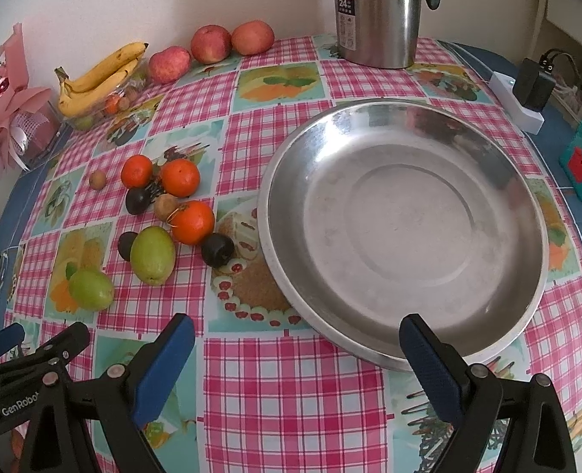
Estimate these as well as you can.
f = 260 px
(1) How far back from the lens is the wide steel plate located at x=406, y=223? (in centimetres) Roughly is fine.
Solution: 19 cm
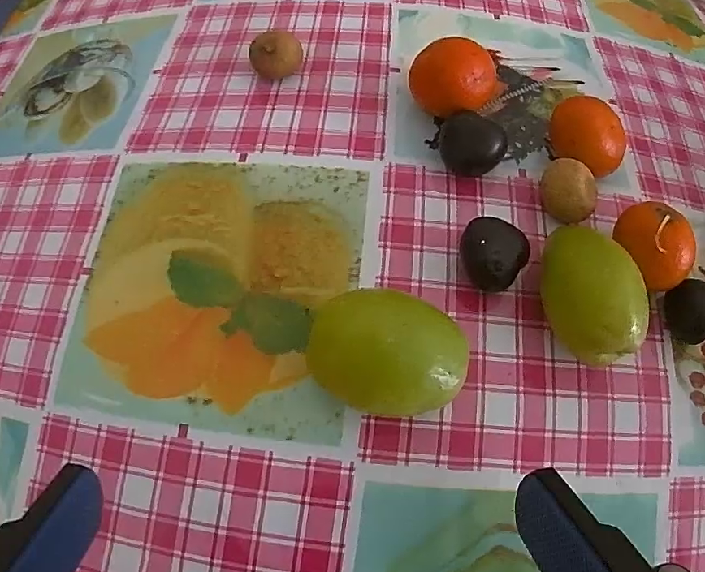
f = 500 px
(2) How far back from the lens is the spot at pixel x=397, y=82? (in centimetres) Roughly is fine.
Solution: 23 cm
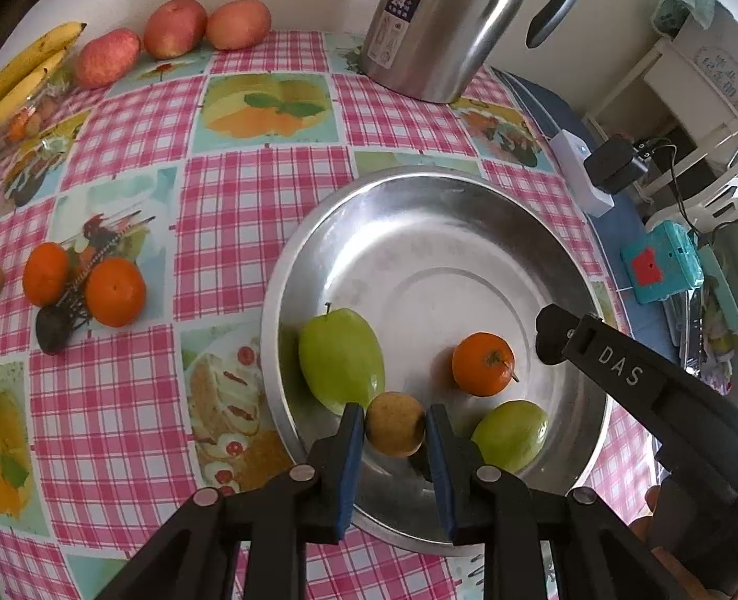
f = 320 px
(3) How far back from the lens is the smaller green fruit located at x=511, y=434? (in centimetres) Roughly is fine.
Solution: 14 cm
